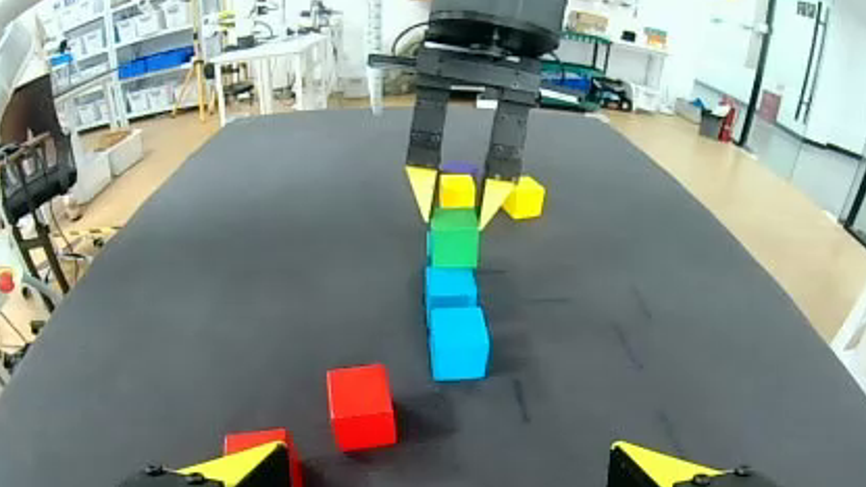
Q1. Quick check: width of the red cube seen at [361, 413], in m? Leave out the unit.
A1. 0.030

